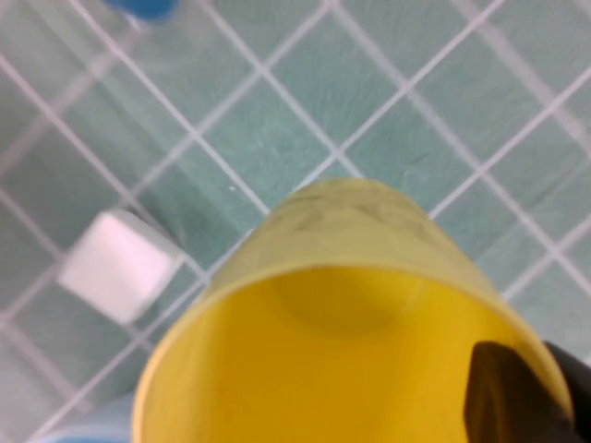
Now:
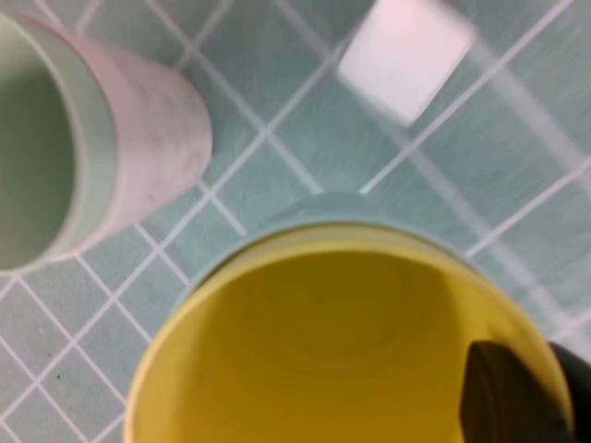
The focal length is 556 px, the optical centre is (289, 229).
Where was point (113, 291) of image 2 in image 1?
out of view
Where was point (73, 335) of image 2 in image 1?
out of view
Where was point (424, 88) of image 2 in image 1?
[158, 271]
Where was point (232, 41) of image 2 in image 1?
out of view
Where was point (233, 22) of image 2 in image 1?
out of view
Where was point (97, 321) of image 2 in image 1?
out of view
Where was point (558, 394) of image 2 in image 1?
on the gripper
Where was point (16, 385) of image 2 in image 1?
out of view
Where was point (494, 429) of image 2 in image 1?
on the gripper
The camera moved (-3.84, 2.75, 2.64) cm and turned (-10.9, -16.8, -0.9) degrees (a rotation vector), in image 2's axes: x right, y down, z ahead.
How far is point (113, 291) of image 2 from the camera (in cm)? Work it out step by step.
Match in image 1: out of view, so can't triangulate
Depth ≈ 33.6 cm
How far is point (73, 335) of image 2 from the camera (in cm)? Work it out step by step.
Match in image 1: out of view, so can't triangulate
Depth ≈ 35.1 cm
